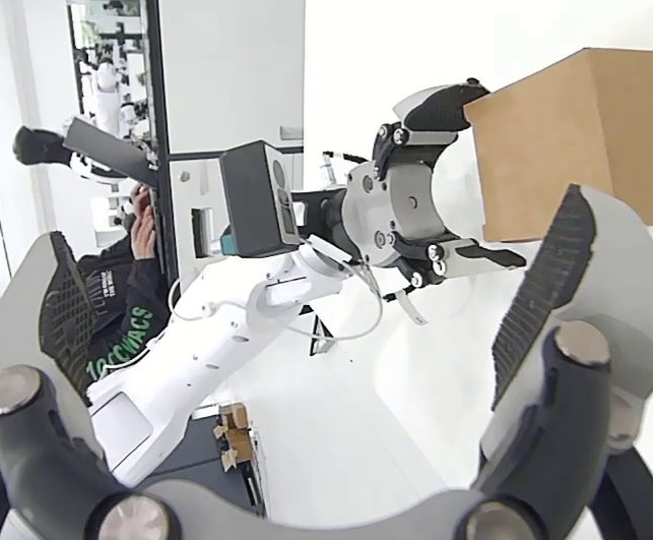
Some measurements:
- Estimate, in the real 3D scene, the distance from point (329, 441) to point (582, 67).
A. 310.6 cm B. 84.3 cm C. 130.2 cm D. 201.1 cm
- A. 310.6 cm
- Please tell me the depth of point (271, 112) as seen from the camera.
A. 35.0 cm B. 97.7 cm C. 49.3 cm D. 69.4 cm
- B. 97.7 cm
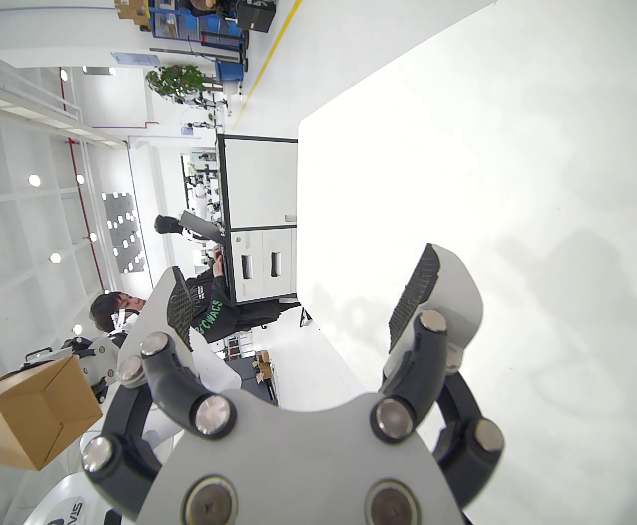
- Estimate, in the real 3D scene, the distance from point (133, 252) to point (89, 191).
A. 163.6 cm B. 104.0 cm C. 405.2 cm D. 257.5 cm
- A. 163.6 cm
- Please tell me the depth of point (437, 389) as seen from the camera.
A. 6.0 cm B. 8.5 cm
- A. 6.0 cm
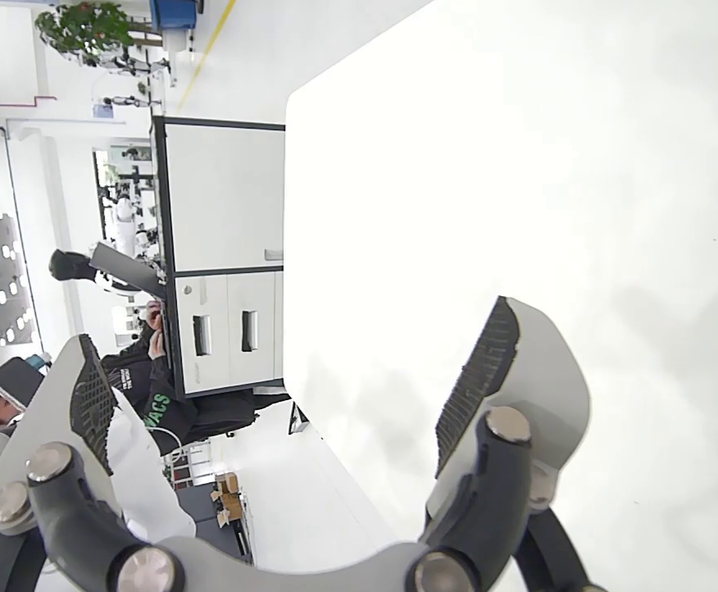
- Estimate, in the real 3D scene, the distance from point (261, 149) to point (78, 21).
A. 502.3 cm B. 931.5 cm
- A. 502.3 cm
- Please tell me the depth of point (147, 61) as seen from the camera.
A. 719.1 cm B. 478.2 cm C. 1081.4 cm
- B. 478.2 cm
